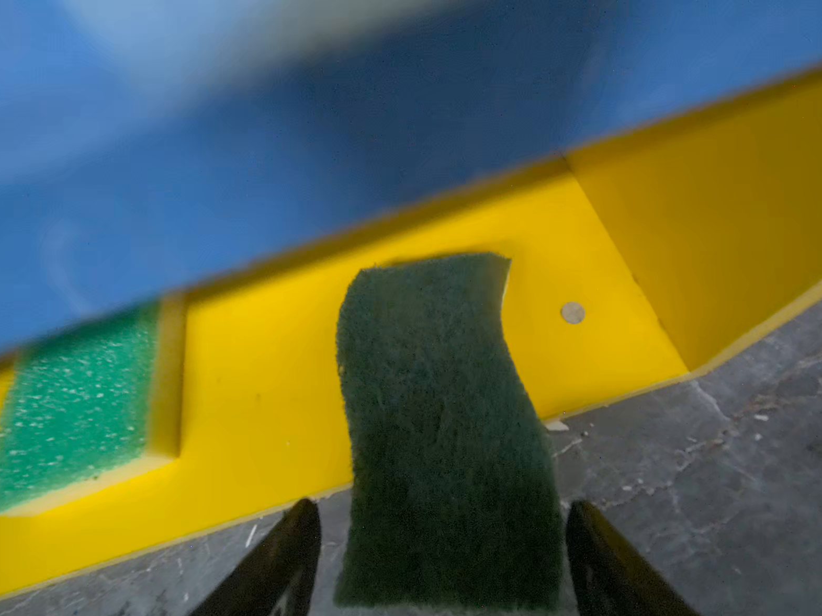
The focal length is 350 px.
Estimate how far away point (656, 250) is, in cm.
13.1
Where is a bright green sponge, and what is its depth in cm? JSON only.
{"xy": [87, 430], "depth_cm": 14.3}
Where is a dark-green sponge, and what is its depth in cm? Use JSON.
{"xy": [457, 528], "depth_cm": 10.6}
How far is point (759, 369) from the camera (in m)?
0.140
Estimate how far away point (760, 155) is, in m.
0.083
